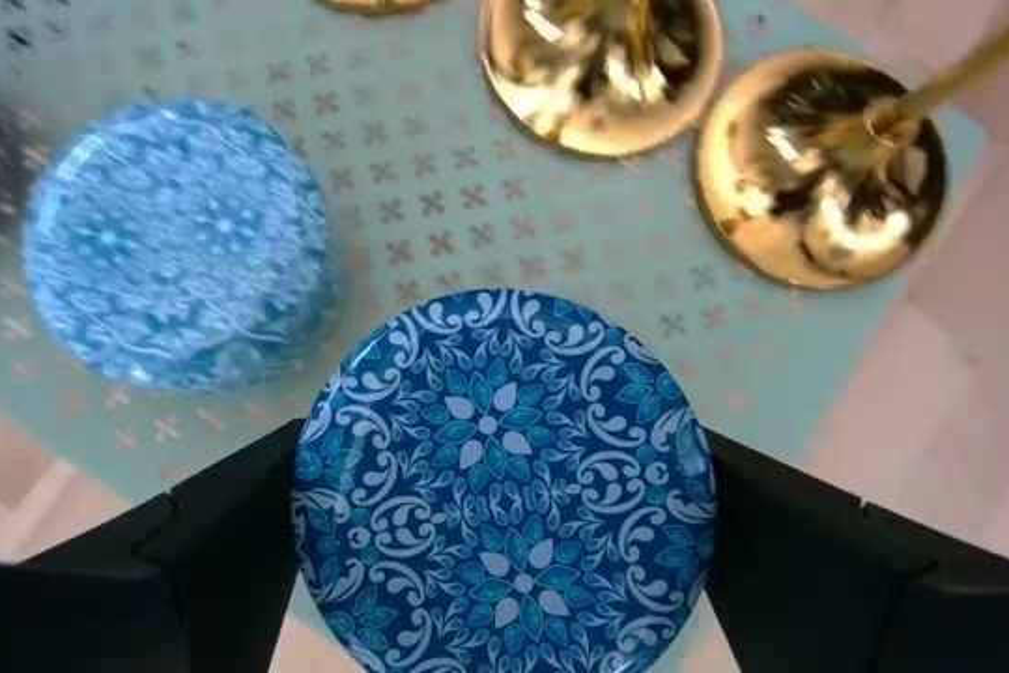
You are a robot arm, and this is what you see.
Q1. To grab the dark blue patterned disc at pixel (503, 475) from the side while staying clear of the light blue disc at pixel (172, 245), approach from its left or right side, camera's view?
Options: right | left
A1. right

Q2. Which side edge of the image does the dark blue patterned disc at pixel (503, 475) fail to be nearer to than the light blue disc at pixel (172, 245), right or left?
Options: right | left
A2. left

